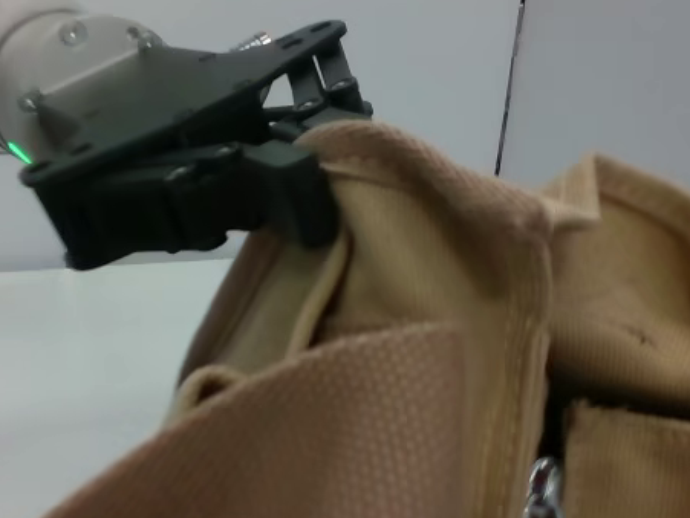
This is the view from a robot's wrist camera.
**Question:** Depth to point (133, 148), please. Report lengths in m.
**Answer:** Point (133, 148) sits 0.223 meters from the camera.

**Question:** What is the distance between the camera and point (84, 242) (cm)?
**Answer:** From where the picture was taken, point (84, 242) is about 22.1 centimeters away.

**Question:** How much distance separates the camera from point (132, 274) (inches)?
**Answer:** Along the camera's viewing axis, point (132, 274) is 32.1 inches out.

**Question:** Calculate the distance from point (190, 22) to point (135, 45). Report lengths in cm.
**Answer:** Going straight from point (190, 22) to point (135, 45) covers 45.8 centimeters.

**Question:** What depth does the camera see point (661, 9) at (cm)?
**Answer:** Point (661, 9) is at a depth of 69.1 centimeters.

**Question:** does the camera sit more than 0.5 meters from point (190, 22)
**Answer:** Yep.

